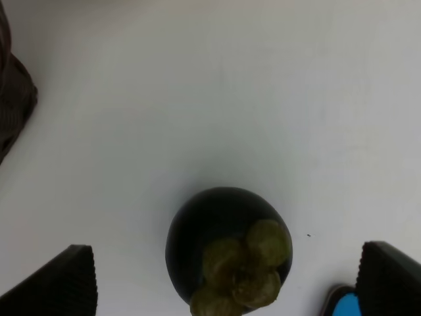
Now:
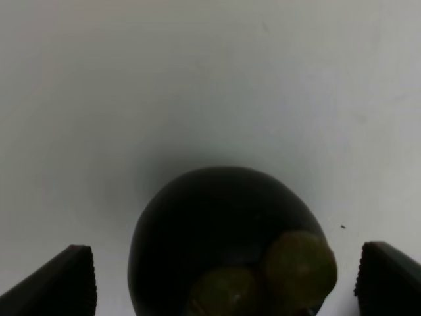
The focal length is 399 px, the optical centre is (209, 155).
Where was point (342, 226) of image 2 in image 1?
[308, 235]
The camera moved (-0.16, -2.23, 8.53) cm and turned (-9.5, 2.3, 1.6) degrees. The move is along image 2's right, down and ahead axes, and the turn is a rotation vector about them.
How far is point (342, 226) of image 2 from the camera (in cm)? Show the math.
In image 1: (308, 235)
Lens distortion: small
With the camera's turn undone = (308, 235) rotated by (9.5, -2.3, -1.6) degrees = (291, 165)
Parallax in y = 165 - 226 = -61 px
Pixels from centre = 165 - 155 = 10 px
Depth = (focal length * move down - pixels from centre * move ahead) / parallax = (399 * (-2.23) - 10 * 8.53) / (-61) = (-889.77 - 85.3) / (-61) = -975.07 / (-61) = 16.0 cm
